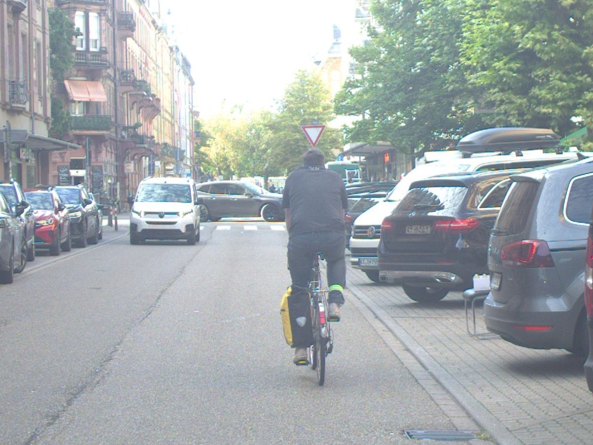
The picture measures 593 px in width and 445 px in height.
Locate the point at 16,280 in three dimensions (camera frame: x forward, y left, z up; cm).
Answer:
(2671, 439, -90)

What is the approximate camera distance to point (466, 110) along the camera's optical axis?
205ft

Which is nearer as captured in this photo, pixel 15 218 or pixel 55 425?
pixel 55 425

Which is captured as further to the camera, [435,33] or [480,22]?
[435,33]

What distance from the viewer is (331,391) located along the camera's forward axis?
12898mm

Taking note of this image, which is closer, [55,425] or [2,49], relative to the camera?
[55,425]

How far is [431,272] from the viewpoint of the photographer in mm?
20635

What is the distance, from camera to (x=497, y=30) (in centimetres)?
4484

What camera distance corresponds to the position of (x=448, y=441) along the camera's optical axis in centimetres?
1050

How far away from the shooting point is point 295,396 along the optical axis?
12570 mm

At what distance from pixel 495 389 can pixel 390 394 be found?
84 cm

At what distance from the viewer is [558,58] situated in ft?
147

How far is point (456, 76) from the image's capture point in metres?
54.8

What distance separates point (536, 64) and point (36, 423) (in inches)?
1369

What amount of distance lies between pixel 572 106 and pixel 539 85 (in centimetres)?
132

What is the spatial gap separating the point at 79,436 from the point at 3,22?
4399 cm

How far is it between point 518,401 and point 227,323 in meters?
7.03

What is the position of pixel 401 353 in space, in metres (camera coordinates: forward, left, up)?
(15.88, -0.97, -1.20)

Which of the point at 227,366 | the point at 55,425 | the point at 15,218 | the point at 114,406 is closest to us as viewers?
the point at 55,425

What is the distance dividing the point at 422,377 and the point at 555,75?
37.6m

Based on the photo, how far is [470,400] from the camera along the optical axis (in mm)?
12510

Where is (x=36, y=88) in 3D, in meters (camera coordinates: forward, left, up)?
(57.77, 8.83, 4.52)

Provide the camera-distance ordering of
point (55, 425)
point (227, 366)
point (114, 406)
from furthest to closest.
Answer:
1. point (227, 366)
2. point (114, 406)
3. point (55, 425)
